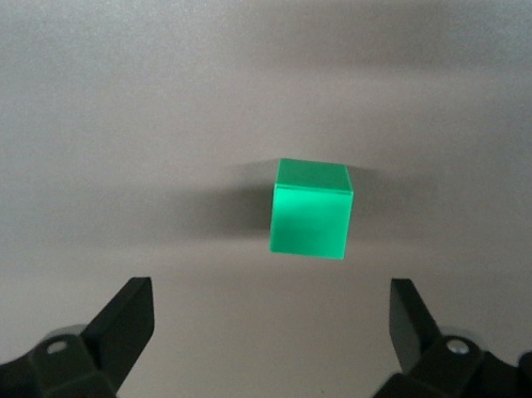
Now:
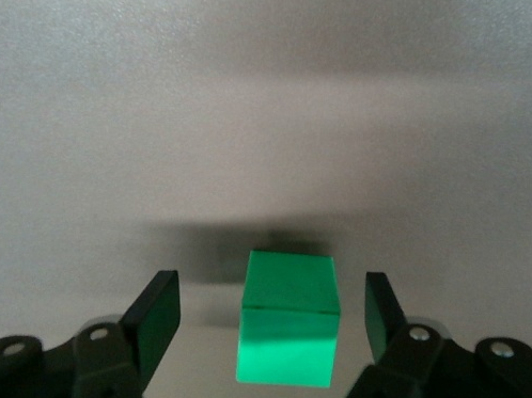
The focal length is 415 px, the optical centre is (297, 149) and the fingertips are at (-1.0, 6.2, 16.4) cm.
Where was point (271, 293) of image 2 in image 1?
[297, 181]
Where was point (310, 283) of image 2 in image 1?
[328, 176]
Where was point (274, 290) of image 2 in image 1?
[299, 179]
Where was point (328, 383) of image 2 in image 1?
[344, 259]
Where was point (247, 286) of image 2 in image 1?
[278, 177]
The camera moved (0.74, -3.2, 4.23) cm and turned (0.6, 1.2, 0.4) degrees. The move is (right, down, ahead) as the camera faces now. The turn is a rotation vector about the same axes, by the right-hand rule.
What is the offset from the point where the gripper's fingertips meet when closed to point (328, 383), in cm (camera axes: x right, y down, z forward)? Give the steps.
Same point in image 1: (344, 259)
Lens distortion: small
With the camera's turn undone = (344, 259) rotated by (-0.6, -1.2, -0.4) degrees = (336, 263)
Shift in y = 263 − 383 = -120 px
Pixels from centre = 263 − 149 = 114 px
Depth = (focal length × move down − pixels from centre × move ahead) / shift = (415 × (-3.2) − 114 × 4.23) / (-120) = (-1328 − 482.22) / (-120) = -1810.22 / (-120) = 15.1 cm
Right of the camera = (x − centre x) × depth / focal length = (328 − 297) × 15.1 / 415 = 1.1 cm
Down from the camera = (y − centre y) × depth / focal length = (383 − 149) × 15.1 / 415 = 8.5 cm
Offset = (right, down, depth) − fingertips = (1.1, 8.5, 15.1) − (-1.0, 6.2, 16.4) = (2.1, 2.3, -1.3) cm
If I closed now, would that point be between the fingertips? no
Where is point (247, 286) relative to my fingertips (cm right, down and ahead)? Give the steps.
Same point in image 1: (278, 177)
Lens distortion: small
With the camera's turn undone = (278, 177) rotated by (-0.6, -1.2, -0.4) degrees = (269, 182)
Shift in y = 182 − 286 = -104 px
Pixels from centre = 182 − 149 = 33 px
Depth = (focal length × move down − pixels from centre × move ahead) / shift = (415 × (-3.2) − 33 × 4.23) / (-104) = (-1328 − 139.59) / (-104) = -1467.59 / (-104) = 14.1 cm
Right of the camera = (x − centre x) × depth / focal length = (247 − 297) × 14.1 / 415 = -1.7 cm
Down from the camera = (y − centre y) × depth / focal length = (286 − 149) × 14.1 / 415 = 4.7 cm
Offset = (right, down, depth) − fingertips = (-1.7, 4.7, 14.1) − (-1.0, 6.2, 16.4) = (-0.7, -1.5, -2.3) cm
If I closed now, would that point be between the fingertips? maybe
